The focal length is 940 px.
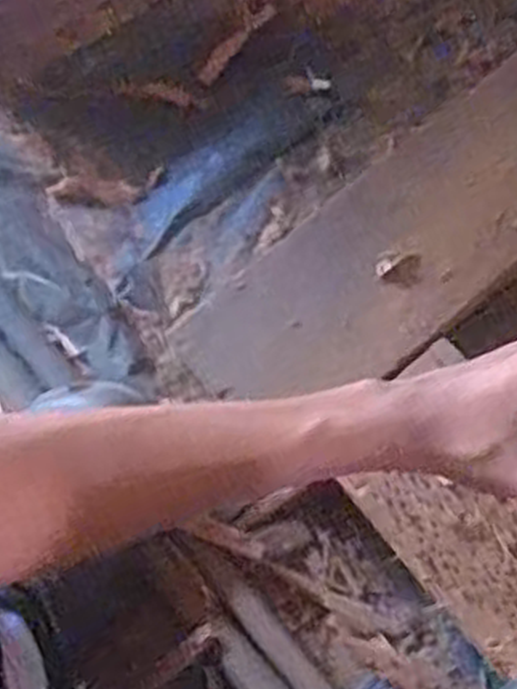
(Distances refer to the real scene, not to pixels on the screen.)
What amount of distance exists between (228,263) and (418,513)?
23.3 centimetres

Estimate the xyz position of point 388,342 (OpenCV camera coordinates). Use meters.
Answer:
(0.087, -0.002, 0.621)

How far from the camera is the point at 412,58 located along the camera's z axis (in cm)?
72.3

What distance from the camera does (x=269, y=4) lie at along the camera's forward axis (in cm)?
73.2

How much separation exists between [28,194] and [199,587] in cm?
30.7

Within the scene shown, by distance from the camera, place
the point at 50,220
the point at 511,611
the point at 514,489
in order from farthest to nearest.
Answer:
the point at 50,220 > the point at 511,611 > the point at 514,489

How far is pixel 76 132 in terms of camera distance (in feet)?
2.370

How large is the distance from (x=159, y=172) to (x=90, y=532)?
38.8 cm

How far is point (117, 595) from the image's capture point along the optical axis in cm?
60.6

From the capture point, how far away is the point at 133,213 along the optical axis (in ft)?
2.333

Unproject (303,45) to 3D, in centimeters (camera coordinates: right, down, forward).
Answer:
(3.5, -23.0, 72.7)

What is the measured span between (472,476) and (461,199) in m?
0.264

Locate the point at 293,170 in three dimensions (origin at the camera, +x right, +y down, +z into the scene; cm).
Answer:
(2.7, -13.1, 71.1)

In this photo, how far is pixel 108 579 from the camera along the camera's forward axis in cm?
60.2

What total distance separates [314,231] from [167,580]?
0.247 m

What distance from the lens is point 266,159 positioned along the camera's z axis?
0.714 metres

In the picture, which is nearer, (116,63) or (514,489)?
(514,489)

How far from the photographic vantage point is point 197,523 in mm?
606

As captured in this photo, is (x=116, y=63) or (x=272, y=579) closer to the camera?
(x=272, y=579)

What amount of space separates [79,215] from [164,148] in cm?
8.2

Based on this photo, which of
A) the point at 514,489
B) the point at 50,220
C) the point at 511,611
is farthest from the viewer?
the point at 50,220

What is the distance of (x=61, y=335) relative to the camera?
68.7 cm

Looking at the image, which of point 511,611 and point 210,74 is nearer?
point 511,611
